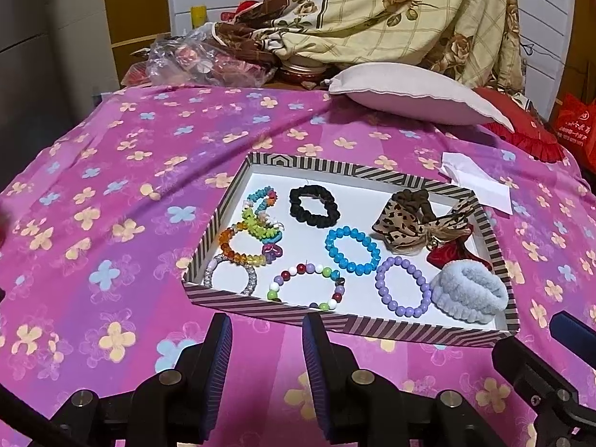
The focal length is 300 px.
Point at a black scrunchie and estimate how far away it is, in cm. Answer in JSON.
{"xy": [301, 214], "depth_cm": 34.9}
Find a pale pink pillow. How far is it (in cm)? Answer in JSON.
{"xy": [406, 90], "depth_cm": 47.2}
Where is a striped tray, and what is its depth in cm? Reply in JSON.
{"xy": [400, 329], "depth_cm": 23.0}
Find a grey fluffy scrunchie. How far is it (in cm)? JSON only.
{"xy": [464, 290], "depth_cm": 23.1}
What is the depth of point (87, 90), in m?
1.263
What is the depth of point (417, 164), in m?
0.459
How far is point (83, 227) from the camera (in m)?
0.347
